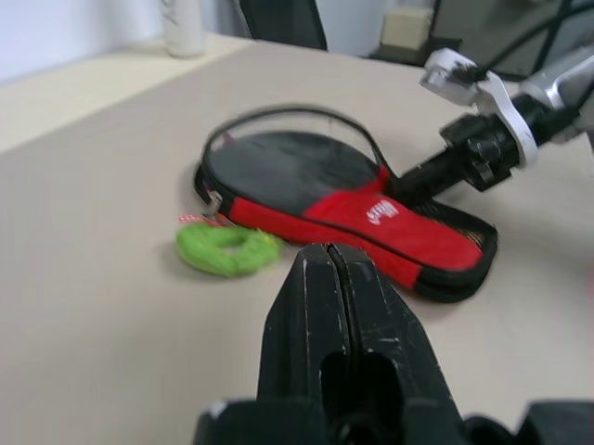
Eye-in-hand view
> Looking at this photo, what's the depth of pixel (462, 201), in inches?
Roughly 13.6 in.
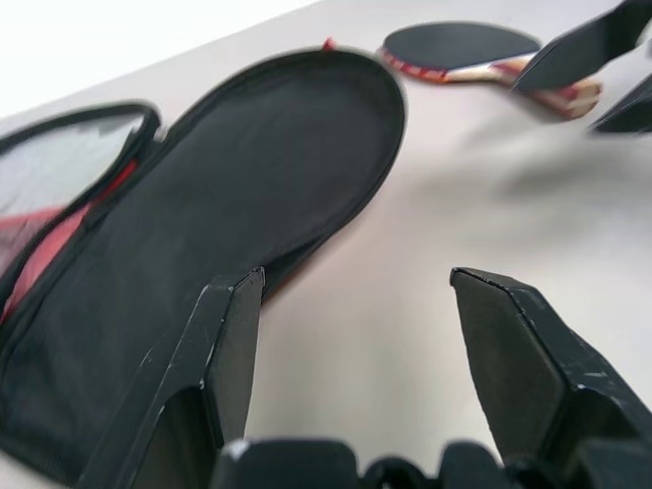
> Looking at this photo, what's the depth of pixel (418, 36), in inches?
Roughly 18.3 in.
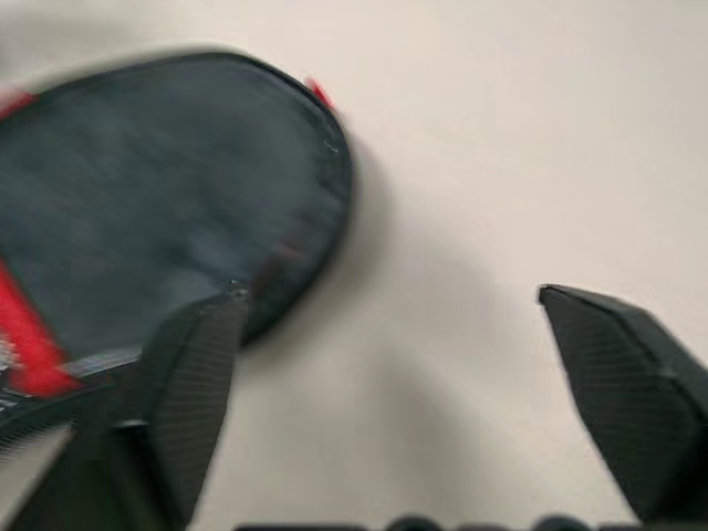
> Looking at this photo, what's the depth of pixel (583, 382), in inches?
Roughly 3.3 in.
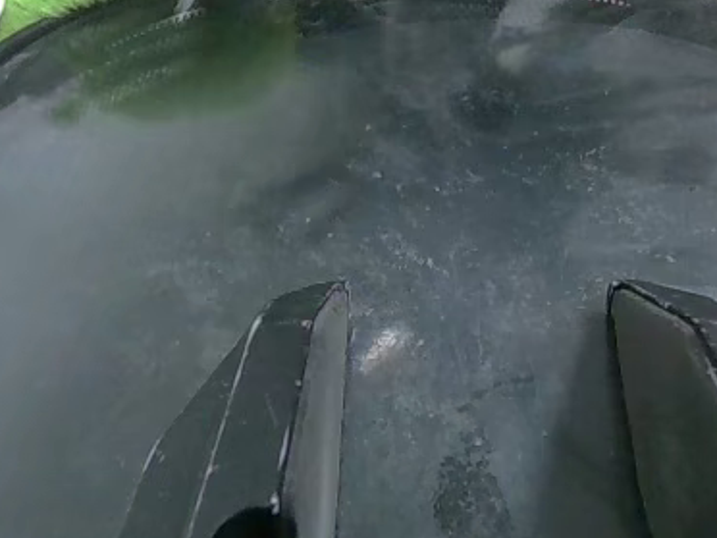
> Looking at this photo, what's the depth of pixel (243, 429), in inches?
Roughly 2.8 in.
